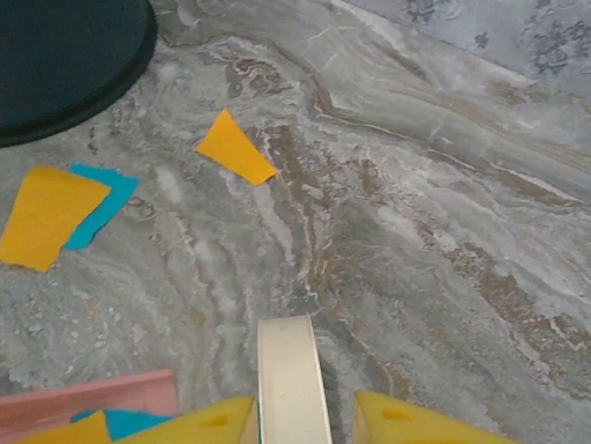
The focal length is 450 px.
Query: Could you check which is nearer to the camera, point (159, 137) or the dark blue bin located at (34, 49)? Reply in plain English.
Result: Pretty sure it's the dark blue bin located at (34, 49).
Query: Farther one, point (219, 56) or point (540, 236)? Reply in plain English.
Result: Farther: point (219, 56)
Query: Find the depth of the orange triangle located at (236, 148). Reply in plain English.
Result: Estimated at 0.326 m.
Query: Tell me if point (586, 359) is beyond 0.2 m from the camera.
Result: yes
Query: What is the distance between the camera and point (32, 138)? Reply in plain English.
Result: Maybe 0.316 m.
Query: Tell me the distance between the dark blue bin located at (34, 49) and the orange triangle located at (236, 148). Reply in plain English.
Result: Just about 0.137 m.
